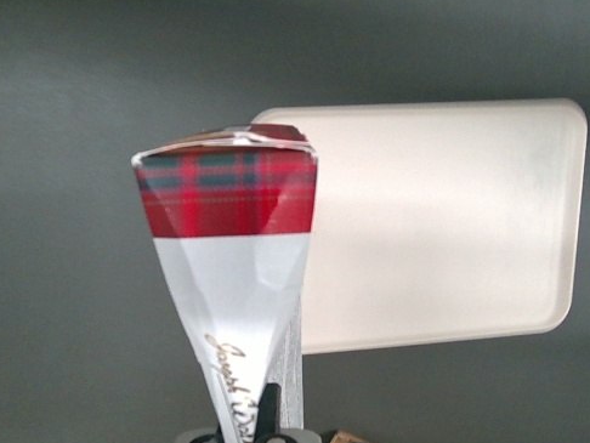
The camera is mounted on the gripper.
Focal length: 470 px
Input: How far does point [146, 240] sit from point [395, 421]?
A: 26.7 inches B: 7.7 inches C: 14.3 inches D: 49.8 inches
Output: C
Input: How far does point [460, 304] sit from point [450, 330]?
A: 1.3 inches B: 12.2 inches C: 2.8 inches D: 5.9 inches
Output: A
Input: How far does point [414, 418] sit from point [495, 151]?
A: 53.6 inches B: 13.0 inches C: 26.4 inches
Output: B
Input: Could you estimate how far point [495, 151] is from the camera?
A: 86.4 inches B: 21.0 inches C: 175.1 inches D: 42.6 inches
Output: B
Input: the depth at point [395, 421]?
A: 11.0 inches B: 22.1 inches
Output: B
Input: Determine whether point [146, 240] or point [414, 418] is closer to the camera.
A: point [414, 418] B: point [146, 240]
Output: B
